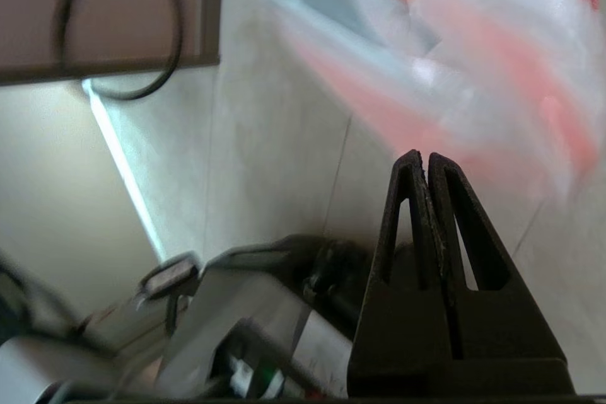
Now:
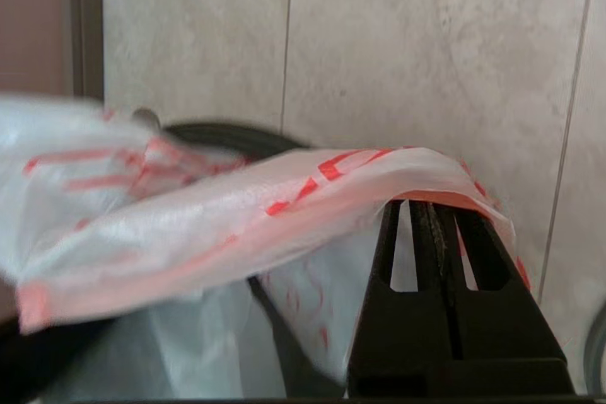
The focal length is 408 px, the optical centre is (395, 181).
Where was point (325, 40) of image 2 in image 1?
out of view
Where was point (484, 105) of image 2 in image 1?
out of view
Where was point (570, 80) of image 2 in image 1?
out of view
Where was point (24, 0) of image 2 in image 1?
out of view
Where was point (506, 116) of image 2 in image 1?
out of view
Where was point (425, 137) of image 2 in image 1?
out of view
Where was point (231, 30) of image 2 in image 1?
out of view
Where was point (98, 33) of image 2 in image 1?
out of view
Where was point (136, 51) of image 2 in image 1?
out of view
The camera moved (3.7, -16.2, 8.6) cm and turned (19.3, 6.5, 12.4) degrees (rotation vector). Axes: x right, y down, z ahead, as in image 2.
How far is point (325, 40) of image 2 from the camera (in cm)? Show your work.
In image 1: out of view, so can't triangulate
Depth ≈ 43.5 cm
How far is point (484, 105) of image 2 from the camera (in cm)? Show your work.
In image 1: out of view, so can't triangulate
Depth ≈ 38.8 cm
